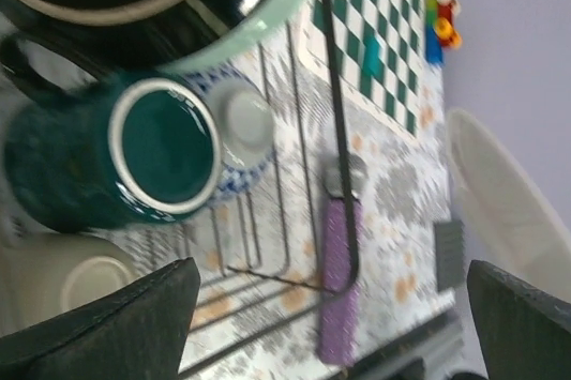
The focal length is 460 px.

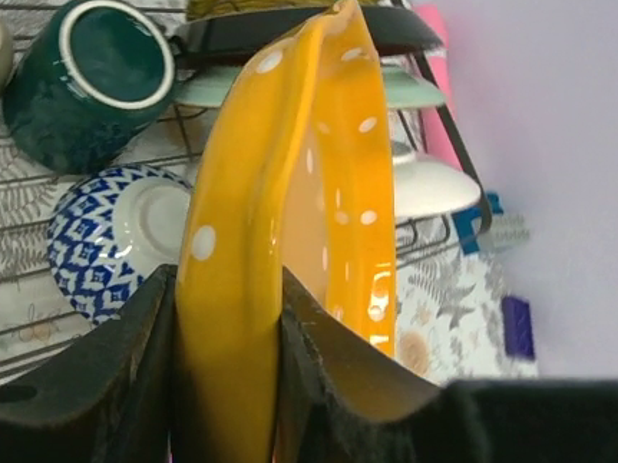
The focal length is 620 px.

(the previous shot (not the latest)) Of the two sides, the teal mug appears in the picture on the left.
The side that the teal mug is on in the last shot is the left.
